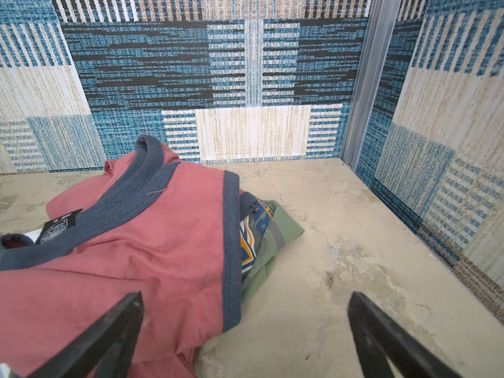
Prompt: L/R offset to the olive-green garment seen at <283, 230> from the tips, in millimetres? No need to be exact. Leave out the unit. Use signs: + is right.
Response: 50

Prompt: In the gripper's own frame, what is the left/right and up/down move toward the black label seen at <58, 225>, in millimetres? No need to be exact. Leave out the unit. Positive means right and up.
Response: -159, -23

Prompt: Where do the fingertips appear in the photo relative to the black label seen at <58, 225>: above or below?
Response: below

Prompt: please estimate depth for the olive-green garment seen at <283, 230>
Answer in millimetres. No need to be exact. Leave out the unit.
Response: 265

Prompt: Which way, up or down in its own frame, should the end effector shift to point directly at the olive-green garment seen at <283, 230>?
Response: down

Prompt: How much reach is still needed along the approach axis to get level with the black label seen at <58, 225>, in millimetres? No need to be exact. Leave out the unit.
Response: 90

